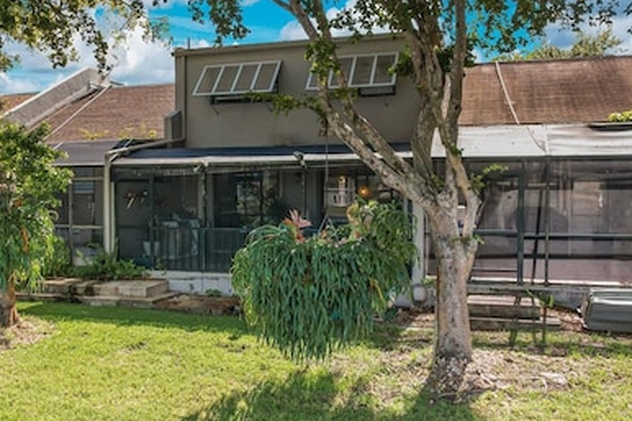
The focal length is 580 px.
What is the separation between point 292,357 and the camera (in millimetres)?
6760

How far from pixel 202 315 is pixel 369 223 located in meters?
4.98

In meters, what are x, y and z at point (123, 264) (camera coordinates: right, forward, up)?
(-4.33, 12.81, -1.21)

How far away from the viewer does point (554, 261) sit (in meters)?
12.4

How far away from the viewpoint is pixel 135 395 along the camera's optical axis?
267 inches

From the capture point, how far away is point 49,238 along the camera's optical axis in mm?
9221

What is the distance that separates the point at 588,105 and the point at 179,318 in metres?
11.1

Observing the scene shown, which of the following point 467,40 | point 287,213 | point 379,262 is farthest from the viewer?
point 287,213

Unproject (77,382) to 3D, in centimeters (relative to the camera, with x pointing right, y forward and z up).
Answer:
(-301, 718, -216)

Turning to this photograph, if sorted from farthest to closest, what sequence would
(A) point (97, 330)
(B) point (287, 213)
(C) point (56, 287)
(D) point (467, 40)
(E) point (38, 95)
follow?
(E) point (38, 95) → (B) point (287, 213) → (C) point (56, 287) → (A) point (97, 330) → (D) point (467, 40)

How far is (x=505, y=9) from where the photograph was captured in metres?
7.96

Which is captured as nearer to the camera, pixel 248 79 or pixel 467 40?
pixel 467 40

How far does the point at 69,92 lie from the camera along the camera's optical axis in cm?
2111

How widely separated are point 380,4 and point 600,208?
30.6 feet

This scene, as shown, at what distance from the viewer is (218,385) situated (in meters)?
7.07

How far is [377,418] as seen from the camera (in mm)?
6205

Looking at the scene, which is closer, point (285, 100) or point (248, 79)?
point (285, 100)

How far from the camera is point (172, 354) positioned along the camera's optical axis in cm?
819

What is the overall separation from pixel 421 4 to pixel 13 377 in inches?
276

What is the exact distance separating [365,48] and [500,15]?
5.91 m

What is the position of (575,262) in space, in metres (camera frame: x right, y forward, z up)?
(5.33, 12.41, -1.07)

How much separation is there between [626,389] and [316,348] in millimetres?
3618
